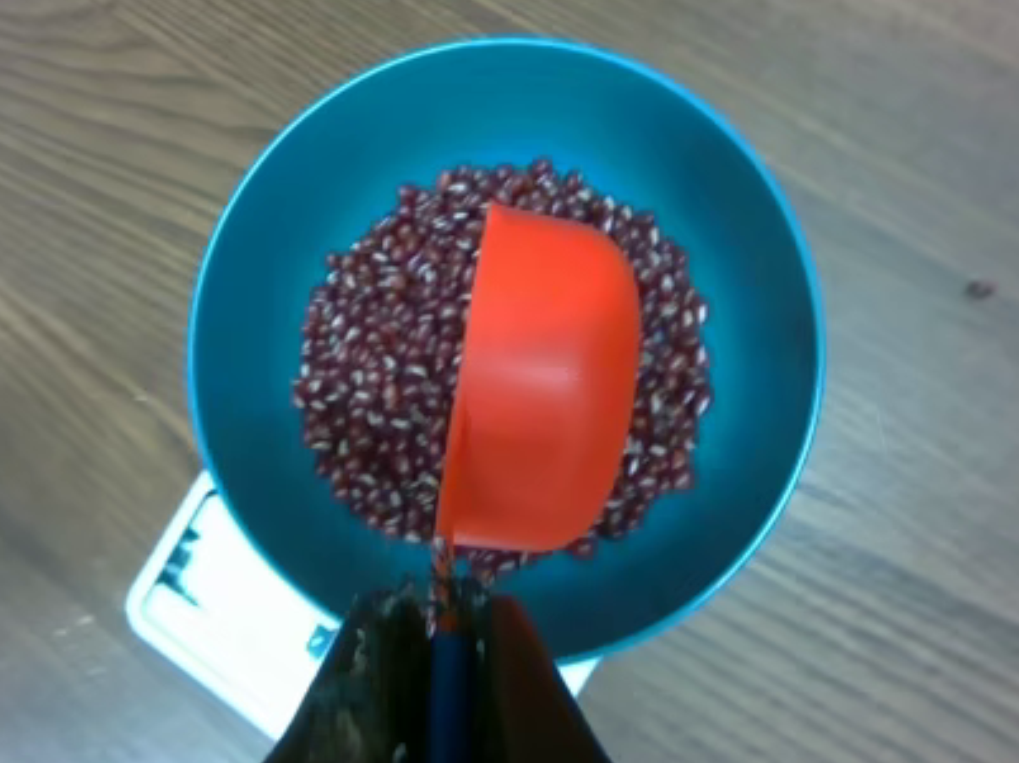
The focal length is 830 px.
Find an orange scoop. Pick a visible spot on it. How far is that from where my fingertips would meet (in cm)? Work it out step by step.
Where the fingertips would meet: at (462, 635), depth ≈ 9.5 cm
Orange scoop: at (553, 315), depth ≈ 13.0 cm
Ahead = object depth - fingertip depth = 13.0 - 9.5 = 3.5 cm
Right of the fingertips ≈ 1.4 cm
Down from the fingertips ≈ -3.8 cm
Straight-line distance = √(ahead² + right² + down²) = √(3.5² + 1.4² + (-3.8)²) = 5.4 cm
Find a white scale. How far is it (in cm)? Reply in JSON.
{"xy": [221, 614], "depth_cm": 29.5}
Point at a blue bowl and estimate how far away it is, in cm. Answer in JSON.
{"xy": [485, 100], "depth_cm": 24.7}
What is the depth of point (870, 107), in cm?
31.8
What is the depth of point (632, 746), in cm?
28.9
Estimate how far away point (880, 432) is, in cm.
29.7
